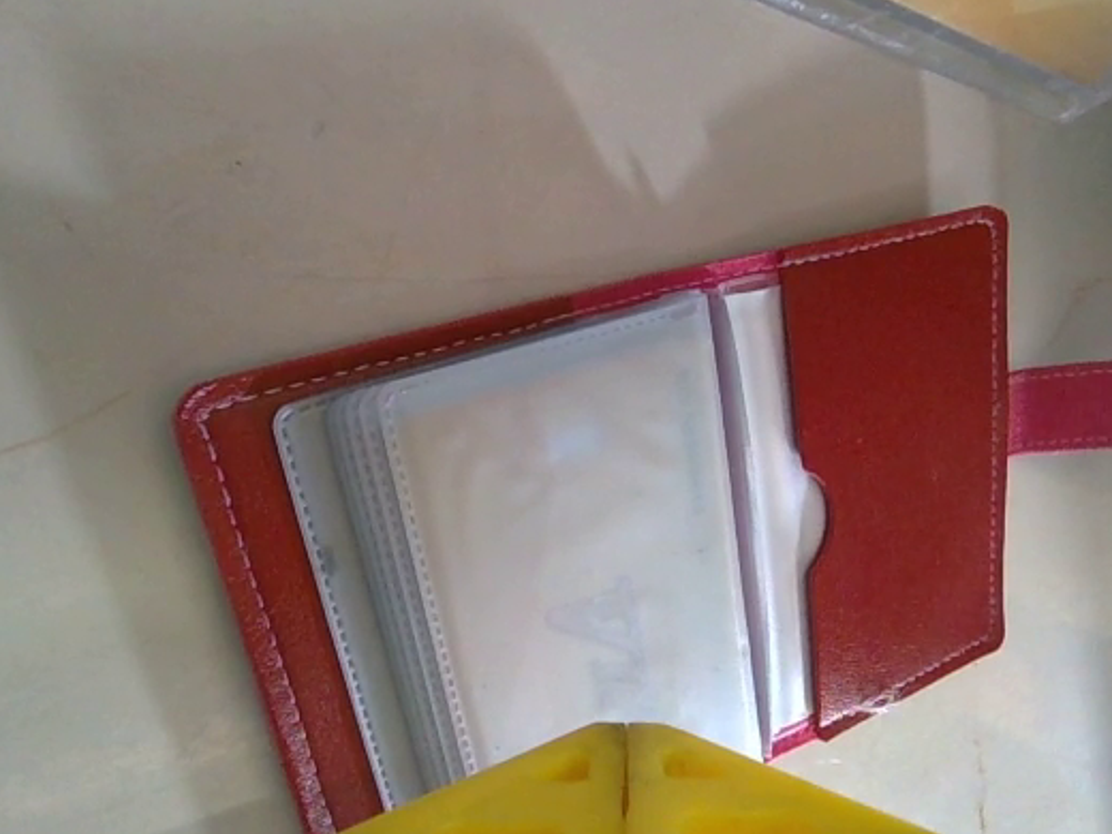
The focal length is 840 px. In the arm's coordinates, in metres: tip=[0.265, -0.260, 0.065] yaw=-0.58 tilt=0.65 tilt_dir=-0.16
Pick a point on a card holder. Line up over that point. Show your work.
Card holder: pixel (890, 456)
Where the gripper would land: (484, 656)
Error right in the image ≈ 0.093 m
Error up in the image ≈ 0.018 m
Image right, in the arm's axes = (cos(yaw), sin(yaw)) = (cos(-0.58), sin(-0.58)) = (0.836, -0.548)
Image up, in the arm's axes = (-sin(yaw), cos(yaw)) = (0.548, 0.836)
Move = error right * image right + error up * image up = 0.093 * (0.836, -0.548) + 0.018 * (0.548, 0.836) = (0.088, -0.036) m
Goal = tip + move = (0.265, -0.260) + (0.088, -0.036) = (0.353, -0.296) m
Distance to move = sqrt(0.088^2 + (-0.036)^2) = 0.095 m
Lined up already (within 0.02 m)? 0.095 >= 0.02, so no
